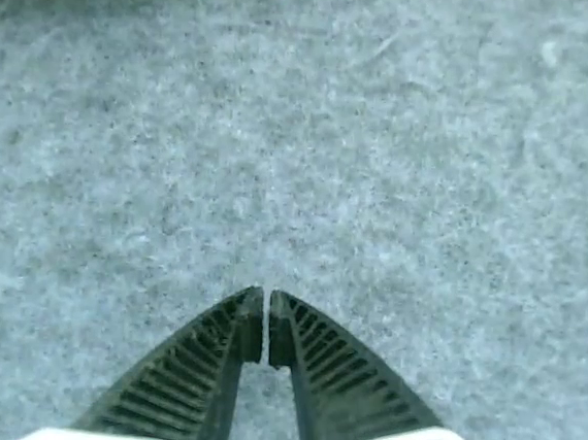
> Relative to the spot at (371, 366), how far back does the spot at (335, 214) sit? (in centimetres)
5.6
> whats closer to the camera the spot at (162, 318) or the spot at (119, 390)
spot at (119, 390)
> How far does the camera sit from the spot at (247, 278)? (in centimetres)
15.0
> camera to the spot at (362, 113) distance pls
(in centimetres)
15.9
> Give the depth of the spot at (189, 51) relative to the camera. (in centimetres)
17.0
